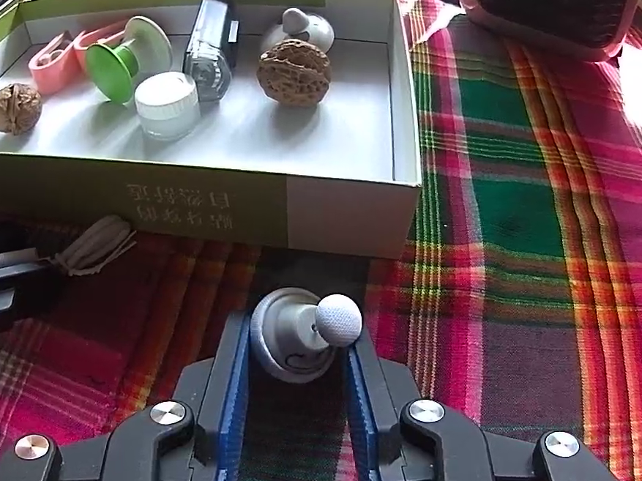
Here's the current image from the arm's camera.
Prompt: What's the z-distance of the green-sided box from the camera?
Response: Roughly 12.3 cm from the viewpoint.

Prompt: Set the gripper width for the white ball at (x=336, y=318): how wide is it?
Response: It's about 1.1 cm across.

